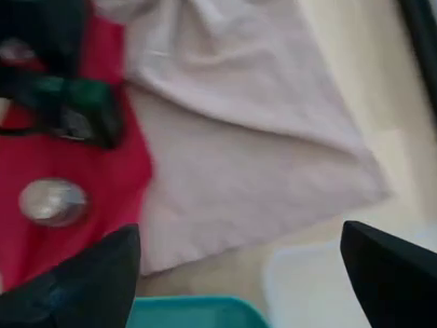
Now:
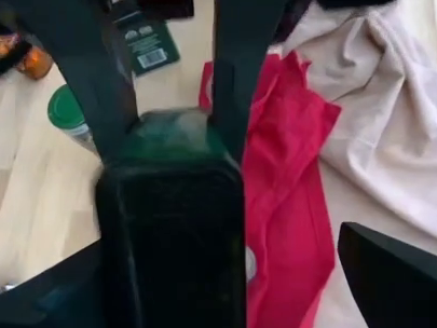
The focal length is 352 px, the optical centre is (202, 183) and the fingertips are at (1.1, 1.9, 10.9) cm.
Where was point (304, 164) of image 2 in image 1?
[105, 85]
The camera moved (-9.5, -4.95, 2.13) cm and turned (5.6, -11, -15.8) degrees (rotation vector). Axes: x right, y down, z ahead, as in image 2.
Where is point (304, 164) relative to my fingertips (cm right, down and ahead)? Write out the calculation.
In image 1: (105, 85)
Lens distortion: small
Corrected for the turn = (105, 85) rotated by (-5.6, 11, 15.8) degrees = (199, 111)
Disparity in x = 199 - 304 = -105 px
Pixels from centre = 199 - 202 = -3 px
Depth = (focal length * move right - pixels from centre * move ahead) / disparity = (352 * (-9.5) - (-3) * 2.13) / (-105) = (-3344 - (-6.39)) / (-105) = -3337.61 / (-105) = 31.8 cm
Right of the camera = (x - centre x) * depth / focal length = (304 - 202) * 31.8 / 352 = 9.2 cm
Down from the camera = (y - centre y) * depth / focal length = (164 - 183) * 31.8 / 352 = -1.7 cm
From the fingertips = (right, down, depth) - fingertips = (9.2, -1.7, 31.8) - (1.1, 1.9, 10.9) = (8.1, -3.6, 20.9) cm
Between the fingers? no
